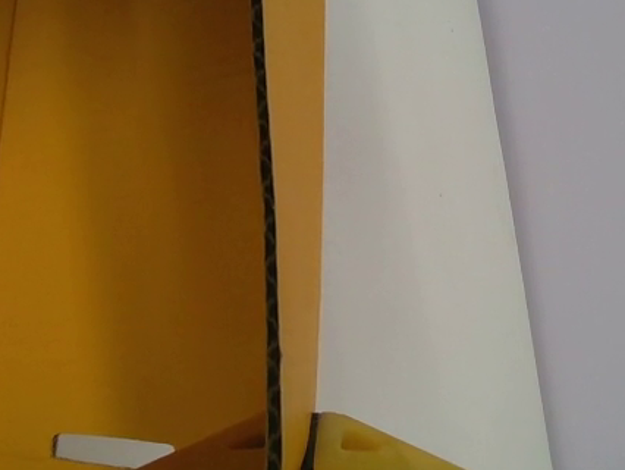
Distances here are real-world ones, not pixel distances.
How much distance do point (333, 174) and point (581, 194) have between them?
23.8cm

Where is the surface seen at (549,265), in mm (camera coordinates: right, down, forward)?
(203, 26, 492)

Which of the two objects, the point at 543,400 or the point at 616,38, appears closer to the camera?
the point at 616,38

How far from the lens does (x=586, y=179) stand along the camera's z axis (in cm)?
45.6

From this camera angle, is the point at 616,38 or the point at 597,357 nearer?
the point at 616,38

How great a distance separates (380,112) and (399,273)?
0.349 ft

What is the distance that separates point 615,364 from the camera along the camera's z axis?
47.3cm

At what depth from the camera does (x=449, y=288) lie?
422 mm

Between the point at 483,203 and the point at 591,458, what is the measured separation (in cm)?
25.2

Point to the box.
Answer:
(125, 203)

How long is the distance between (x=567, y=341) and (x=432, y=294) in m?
0.171

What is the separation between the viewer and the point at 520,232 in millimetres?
503

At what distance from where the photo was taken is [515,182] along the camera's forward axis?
49.7cm

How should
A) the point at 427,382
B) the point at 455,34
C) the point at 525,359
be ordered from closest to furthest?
1. the point at 427,382
2. the point at 455,34
3. the point at 525,359

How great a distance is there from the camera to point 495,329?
46.7 centimetres

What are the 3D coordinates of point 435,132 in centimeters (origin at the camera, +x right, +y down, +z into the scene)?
(8.9, -7.5, 42.0)

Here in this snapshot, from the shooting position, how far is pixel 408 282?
38.6 cm

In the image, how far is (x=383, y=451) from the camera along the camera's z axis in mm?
78
